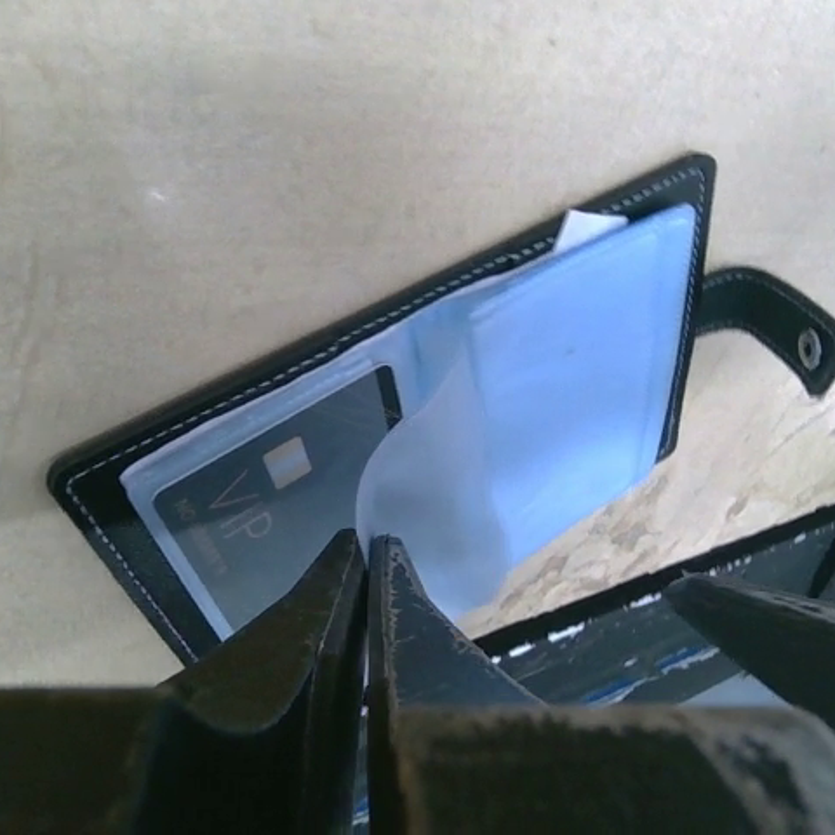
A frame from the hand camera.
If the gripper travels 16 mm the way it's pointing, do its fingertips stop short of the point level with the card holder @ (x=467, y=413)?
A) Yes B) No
A) Yes
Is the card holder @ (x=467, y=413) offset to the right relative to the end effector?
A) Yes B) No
A) Yes
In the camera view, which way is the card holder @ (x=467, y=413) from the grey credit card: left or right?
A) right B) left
A) right
